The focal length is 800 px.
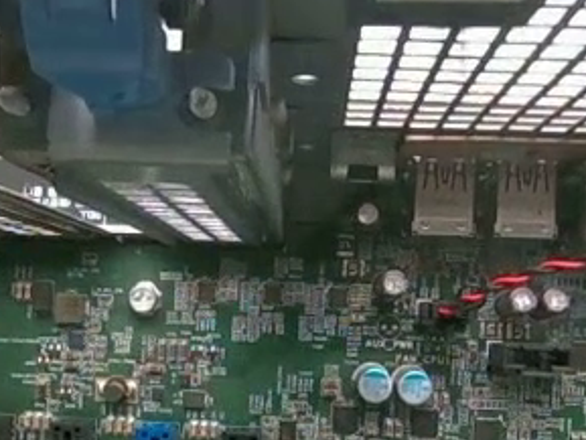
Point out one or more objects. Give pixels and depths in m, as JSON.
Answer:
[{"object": "motherboard", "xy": [226, 349], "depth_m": 0.191}]

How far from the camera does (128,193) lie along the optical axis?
0.356ft

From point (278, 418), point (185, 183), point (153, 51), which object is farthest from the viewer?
point (278, 418)

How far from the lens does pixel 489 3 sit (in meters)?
0.06

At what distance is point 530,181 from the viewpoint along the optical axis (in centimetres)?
17.7

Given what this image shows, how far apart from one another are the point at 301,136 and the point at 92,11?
9.1 cm

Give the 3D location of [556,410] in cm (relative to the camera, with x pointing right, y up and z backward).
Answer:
(6.2, -4.5, -18.7)

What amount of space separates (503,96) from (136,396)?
11.1 cm

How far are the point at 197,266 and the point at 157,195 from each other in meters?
0.08

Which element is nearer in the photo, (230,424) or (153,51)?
(153,51)

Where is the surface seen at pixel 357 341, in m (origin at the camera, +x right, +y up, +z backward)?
(0.015, -0.029, -0.190)

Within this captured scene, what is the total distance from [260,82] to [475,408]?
0.12m

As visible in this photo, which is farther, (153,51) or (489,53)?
(489,53)

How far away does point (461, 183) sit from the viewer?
17.7cm

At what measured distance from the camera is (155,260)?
0.19m

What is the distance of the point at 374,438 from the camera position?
0.19m

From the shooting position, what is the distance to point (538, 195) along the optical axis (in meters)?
0.18

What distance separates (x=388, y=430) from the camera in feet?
0.61
